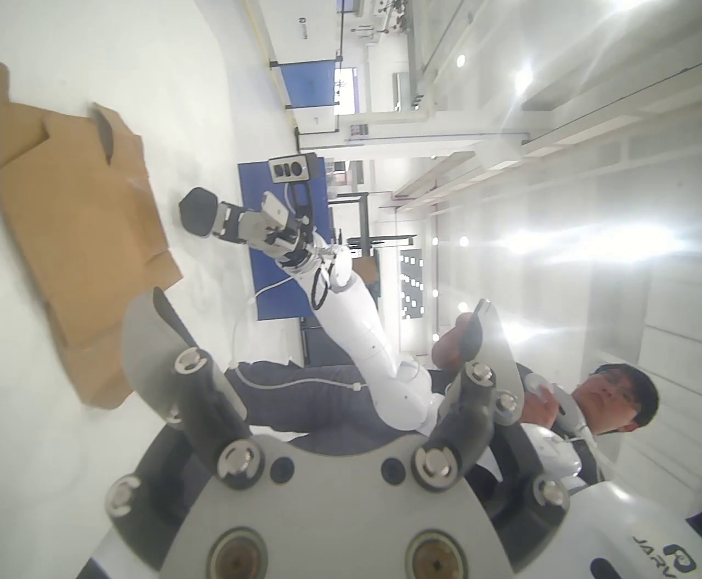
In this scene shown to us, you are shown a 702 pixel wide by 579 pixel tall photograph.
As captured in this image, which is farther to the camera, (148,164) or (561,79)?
(561,79)

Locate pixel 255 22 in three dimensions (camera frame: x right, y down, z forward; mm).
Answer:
(-1057, -3277, 3005)

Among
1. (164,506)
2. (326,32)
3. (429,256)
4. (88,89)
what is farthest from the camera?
(429,256)

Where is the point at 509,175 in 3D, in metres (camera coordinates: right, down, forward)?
(3.647, -2.464, 5.522)

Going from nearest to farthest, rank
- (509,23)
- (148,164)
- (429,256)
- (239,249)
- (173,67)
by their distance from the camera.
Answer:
(148,164) < (173,67) < (239,249) < (509,23) < (429,256)

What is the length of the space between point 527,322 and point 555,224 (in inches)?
76.79

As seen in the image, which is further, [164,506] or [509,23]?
[509,23]

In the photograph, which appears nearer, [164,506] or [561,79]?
[164,506]

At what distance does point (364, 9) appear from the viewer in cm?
456.9

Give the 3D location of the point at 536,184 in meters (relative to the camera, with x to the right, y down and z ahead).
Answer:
(3.862, -2.072, 5.019)

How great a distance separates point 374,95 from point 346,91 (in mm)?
628

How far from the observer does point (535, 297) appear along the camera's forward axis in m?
5.060

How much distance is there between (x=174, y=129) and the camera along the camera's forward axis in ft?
1.071

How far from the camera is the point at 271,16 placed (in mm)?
2902

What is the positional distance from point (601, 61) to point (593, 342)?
170.69 inches

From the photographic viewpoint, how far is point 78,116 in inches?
7.30

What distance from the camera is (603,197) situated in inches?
160.81

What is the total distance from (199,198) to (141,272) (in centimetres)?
12.2

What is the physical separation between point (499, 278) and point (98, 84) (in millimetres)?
6642

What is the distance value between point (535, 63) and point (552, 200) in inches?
92.04

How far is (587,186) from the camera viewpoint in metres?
4.278

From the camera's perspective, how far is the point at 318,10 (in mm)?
2846

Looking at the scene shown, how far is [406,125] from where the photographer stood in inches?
204.97
